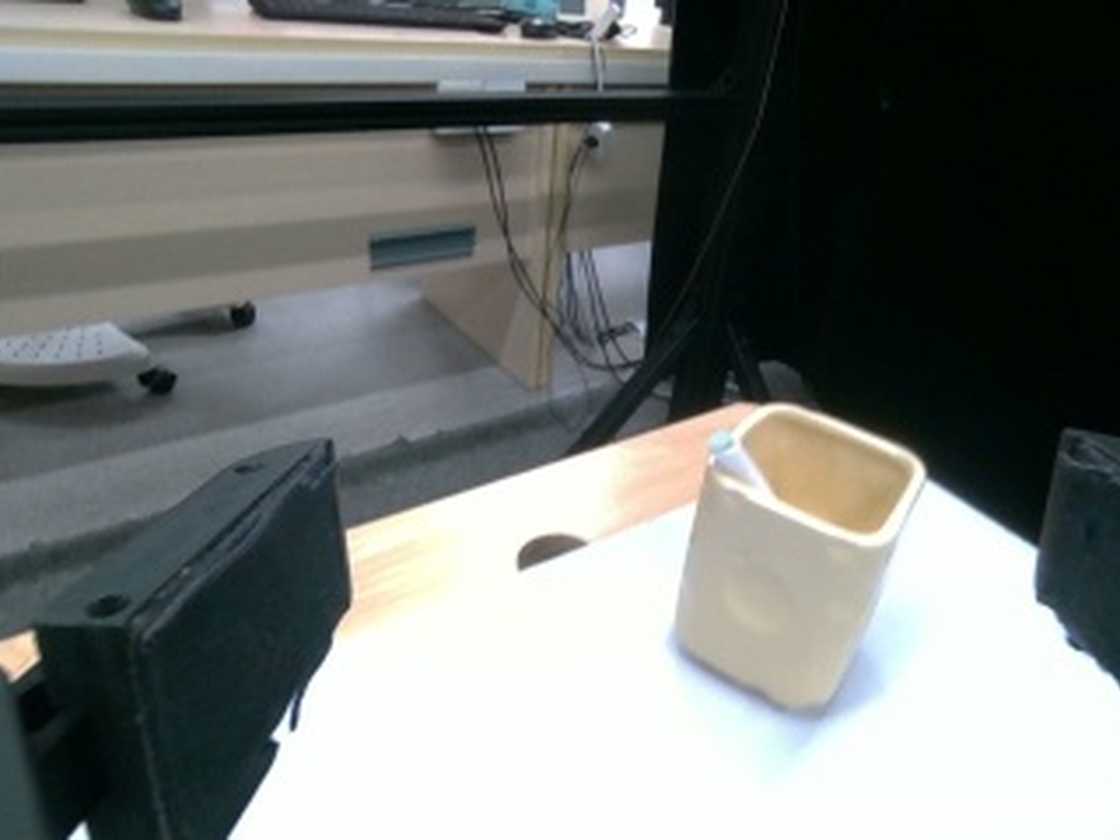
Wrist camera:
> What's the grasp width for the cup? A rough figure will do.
80mm.
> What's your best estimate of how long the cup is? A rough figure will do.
129mm.
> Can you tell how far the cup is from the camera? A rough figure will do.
303mm.
